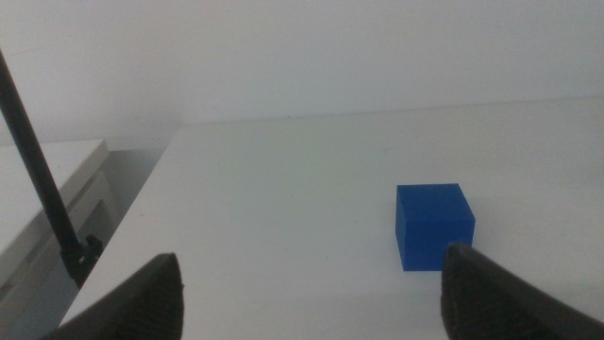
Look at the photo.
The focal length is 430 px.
As seen in the frame, on which horizontal side of the fingertips is the dark rod at (11, 105)?
=> left
To be placed on the blue cube at (435, 216), does the dark rod at (11, 105) have to go down or up in the frame?
=> down
Does the blue cube at (435, 216) lie to the left of the gripper?
=> no
